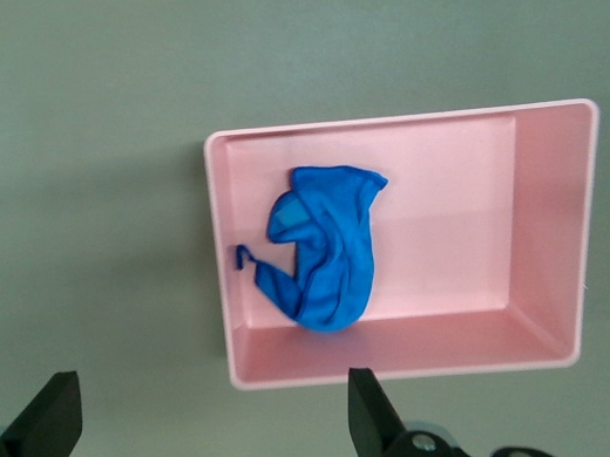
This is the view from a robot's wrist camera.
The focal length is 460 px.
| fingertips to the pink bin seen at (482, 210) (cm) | right by 26.7 / up by 2.5 / forward by 31.9 |
